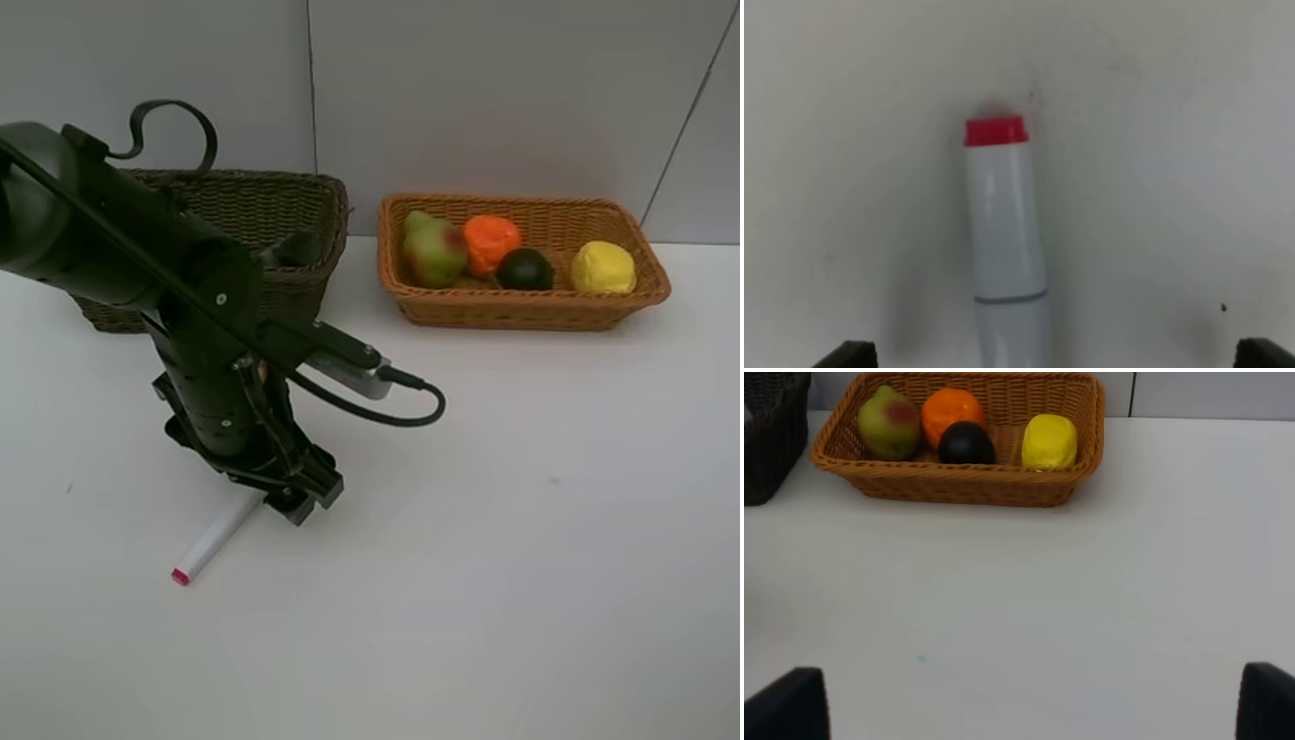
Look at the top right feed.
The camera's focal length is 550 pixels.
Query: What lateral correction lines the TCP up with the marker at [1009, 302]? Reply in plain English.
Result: The sideways correction needed to align the end effector with the marker at [1009, 302] is 1 cm to the left.
